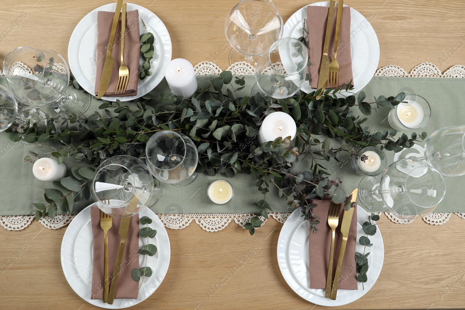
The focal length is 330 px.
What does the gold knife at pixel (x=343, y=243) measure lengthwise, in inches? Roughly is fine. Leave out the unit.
9
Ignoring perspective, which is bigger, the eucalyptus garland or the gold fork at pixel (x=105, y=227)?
eucalyptus garland
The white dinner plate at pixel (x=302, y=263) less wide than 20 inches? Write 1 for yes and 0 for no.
1
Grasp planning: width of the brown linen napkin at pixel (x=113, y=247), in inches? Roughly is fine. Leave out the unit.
4
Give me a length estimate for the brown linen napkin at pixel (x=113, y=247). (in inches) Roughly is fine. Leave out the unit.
7
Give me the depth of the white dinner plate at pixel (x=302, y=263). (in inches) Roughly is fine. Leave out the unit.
28
